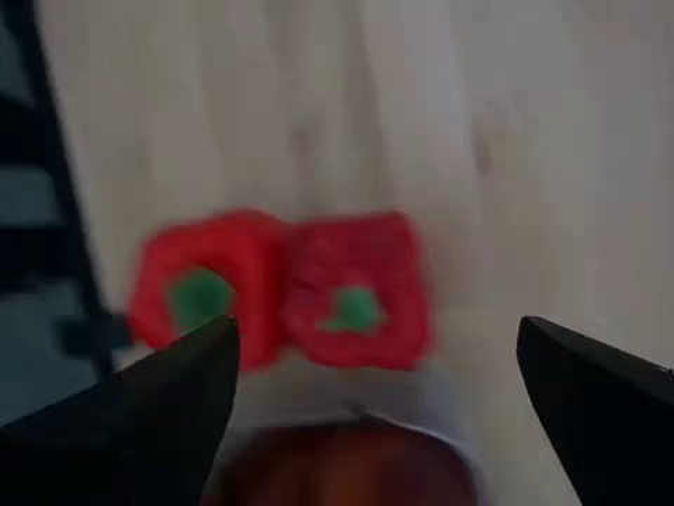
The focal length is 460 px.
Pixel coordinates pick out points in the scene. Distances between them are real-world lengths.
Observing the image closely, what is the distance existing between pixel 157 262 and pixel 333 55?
0.452 ft

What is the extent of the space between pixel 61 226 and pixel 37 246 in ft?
0.09

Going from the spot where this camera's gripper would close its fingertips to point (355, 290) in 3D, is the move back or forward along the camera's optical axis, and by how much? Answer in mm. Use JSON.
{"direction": "forward", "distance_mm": 66}

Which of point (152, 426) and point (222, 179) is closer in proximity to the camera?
point (152, 426)

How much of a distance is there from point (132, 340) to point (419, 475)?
204mm

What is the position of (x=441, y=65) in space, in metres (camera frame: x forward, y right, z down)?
(0.224, 0.052, -0.092)

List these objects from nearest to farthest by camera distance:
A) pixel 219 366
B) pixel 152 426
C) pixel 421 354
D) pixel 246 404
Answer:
1. pixel 152 426
2. pixel 219 366
3. pixel 421 354
4. pixel 246 404

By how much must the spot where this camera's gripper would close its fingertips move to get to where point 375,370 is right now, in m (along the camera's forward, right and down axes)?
(0.142, 0.010, 0.045)

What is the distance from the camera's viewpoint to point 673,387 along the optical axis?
70 millimetres

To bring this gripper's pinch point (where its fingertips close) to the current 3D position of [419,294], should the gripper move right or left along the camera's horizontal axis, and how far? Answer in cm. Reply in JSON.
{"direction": "right", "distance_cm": 2.0}

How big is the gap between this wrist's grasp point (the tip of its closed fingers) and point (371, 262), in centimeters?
6.8

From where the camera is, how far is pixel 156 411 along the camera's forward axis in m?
0.07

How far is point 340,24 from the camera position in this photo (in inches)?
9.29

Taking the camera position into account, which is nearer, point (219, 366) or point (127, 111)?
point (219, 366)

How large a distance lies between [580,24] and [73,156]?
0.29 meters

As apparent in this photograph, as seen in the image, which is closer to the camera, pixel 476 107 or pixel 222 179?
pixel 476 107

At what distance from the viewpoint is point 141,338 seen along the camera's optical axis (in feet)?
0.66

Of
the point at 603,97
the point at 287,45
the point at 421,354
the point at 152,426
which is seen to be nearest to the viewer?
the point at 152,426

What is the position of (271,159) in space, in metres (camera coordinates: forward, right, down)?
(0.254, -0.036, -0.052)

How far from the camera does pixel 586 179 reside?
0.696 feet

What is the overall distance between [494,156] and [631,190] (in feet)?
0.21

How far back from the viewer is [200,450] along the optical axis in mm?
83

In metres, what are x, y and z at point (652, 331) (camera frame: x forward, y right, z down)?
(0.211, 0.148, 0.037)

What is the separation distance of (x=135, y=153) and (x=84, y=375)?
154mm

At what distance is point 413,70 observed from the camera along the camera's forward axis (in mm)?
228

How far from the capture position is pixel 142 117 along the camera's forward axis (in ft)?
0.90

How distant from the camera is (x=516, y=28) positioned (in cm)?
21.4
